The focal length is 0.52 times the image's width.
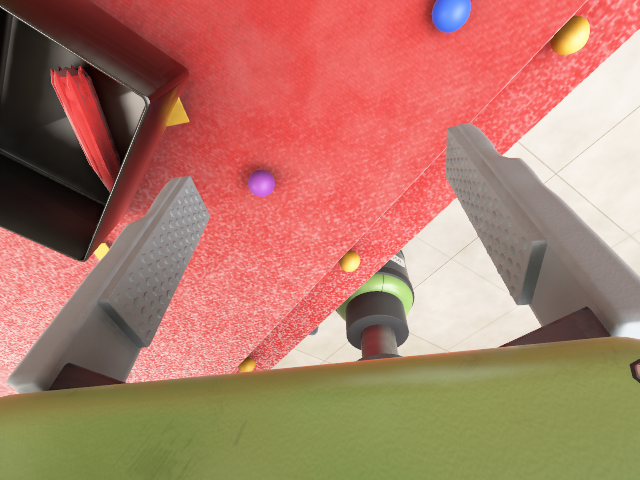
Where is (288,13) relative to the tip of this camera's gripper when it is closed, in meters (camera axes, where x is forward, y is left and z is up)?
(0.110, 0.022, 0.142)

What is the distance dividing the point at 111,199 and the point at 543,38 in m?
0.353

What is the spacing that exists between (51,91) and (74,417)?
34.3 cm

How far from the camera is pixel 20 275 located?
43.7 cm

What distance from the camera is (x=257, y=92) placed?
28.9 cm

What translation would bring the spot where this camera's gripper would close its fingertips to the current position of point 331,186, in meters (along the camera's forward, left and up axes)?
(0.200, -0.013, 0.027)

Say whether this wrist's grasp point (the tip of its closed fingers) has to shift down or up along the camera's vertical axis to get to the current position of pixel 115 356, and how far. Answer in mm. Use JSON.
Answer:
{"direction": "down", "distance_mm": 59}

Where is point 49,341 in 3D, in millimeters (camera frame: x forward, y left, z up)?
(81, 65, -24)

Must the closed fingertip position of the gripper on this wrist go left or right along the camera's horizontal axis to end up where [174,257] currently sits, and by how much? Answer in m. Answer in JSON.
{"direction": "left", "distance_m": 0.051}

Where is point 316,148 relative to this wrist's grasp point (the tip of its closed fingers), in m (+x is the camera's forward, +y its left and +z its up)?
(0.175, 0.002, 0.059)

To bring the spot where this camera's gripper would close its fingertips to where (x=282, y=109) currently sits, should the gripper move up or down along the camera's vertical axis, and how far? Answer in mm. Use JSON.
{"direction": "up", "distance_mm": 87}

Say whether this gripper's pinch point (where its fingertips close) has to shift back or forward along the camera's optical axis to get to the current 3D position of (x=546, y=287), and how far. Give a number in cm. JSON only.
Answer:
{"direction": "back", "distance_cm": 6.5}

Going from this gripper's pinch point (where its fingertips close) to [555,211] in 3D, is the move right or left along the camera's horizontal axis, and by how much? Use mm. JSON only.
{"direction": "right", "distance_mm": 57}

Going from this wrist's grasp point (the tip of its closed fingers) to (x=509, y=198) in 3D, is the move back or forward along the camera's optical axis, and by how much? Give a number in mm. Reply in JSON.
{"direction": "back", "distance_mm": 55}

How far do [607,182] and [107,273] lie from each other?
146.3 cm

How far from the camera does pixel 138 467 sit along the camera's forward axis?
0.140ft

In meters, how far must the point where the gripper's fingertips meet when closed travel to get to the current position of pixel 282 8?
0.182

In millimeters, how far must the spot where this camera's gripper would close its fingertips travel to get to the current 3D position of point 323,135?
181

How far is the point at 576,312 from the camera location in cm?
6.4

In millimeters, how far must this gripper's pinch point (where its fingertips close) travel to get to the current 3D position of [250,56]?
184
